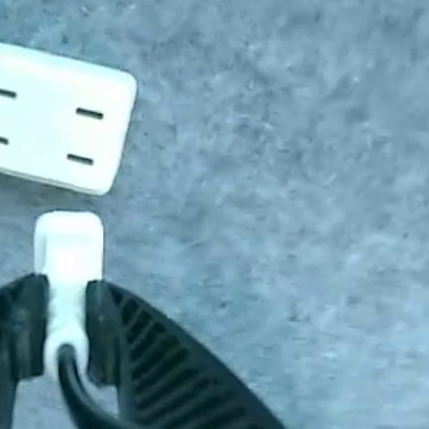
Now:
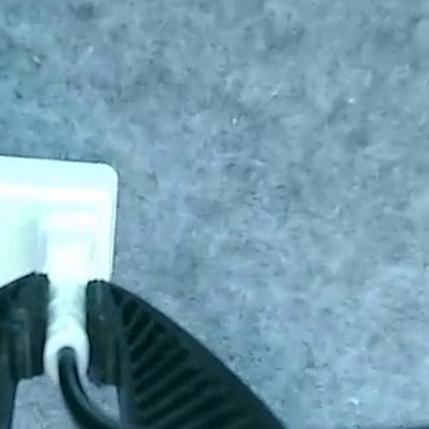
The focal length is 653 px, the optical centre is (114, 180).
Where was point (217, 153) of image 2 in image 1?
[232, 111]
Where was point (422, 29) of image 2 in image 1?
[424, 22]
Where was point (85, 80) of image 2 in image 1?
[124, 34]
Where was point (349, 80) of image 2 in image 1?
[356, 61]
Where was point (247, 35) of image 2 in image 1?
[272, 10]
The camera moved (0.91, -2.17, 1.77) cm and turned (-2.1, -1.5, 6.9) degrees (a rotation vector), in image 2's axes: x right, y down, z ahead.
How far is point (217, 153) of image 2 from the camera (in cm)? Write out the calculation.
In image 1: (232, 111)
Lens distortion: small
Corrected for the turn = (232, 111) rotated by (2.1, 1.5, -6.9) degrees = (240, 71)
Disparity in y = 71 - 153 = -82 px
Pixels from centre = 71 - 180 = -109 px
Depth = (focal length * move down - pixels from centre * move ahead) / disparity = (653 * (-2.17) - (-109) * 1.77) / (-82) = (-1417.01 - (-192.93)) / (-82) = -1224.08 / (-82) = 14.9 cm
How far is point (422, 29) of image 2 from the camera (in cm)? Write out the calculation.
In image 1: (424, 22)
Lens distortion: small
Corrected for the turn = (424, 22) rotated by (2.1, 1.5, -6.9) degrees = (425, -44)
Disparity in y = -44 - 29 = -73 px
Pixels from centre = -44 - 180 = -224 px
Depth = (focal length * move down - pixels from centre * move ahead) / disparity = (653 * (-2.17) - (-224) * 1.77) / (-73) = (-1417.01 - (-396.48)) / (-73) = -1020.53 / (-73) = 14.0 cm
